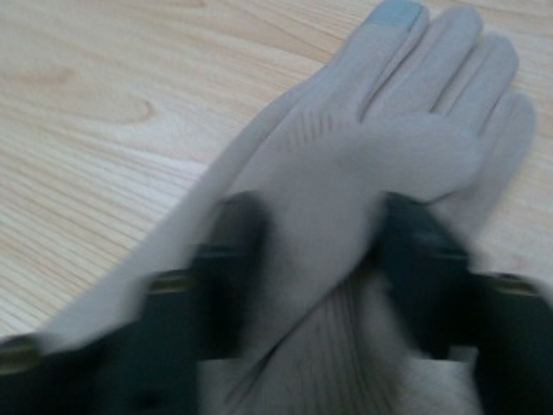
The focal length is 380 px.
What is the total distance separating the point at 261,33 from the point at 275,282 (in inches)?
4.59

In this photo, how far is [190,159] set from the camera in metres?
0.13

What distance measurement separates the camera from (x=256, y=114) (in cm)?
13.3

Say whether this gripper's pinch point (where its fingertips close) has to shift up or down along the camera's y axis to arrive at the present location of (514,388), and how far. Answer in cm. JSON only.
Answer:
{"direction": "down", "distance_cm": 2.0}

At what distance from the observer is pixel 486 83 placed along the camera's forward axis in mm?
126

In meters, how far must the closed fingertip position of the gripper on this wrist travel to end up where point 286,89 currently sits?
0.06

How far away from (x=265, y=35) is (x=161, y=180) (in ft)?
0.26

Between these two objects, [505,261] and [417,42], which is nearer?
[505,261]

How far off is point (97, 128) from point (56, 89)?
3.0cm

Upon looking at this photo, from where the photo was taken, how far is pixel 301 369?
84 millimetres

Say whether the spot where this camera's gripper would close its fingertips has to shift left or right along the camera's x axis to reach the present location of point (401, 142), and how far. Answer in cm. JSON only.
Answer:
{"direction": "right", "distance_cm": 2.5}

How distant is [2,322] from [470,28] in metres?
0.19

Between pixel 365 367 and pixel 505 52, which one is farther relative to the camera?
pixel 505 52

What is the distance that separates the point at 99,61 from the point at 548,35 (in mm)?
189

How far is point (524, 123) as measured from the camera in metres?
0.12

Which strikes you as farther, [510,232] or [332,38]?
[332,38]

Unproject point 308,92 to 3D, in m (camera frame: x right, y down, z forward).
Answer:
(0.011, -0.038, 0.124)

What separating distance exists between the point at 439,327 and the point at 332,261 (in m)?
0.03

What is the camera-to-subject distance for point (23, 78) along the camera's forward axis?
0.15m

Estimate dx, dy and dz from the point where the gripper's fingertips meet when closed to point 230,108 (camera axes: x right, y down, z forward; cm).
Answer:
(-2.7, -4.4, 2.9)

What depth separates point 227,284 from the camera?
0.07 metres

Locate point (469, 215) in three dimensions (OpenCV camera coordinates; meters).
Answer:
(0.050, 0.002, 0.097)

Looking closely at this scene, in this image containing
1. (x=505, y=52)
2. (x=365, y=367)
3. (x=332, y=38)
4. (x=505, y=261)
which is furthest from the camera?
(x=332, y=38)

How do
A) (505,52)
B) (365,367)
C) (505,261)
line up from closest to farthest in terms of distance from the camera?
1. (365,367)
2. (505,261)
3. (505,52)

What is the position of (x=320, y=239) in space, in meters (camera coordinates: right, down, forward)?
(0.011, 0.008, 0.095)

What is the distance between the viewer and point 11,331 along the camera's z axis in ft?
0.35

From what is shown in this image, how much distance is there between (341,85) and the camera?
0.402ft
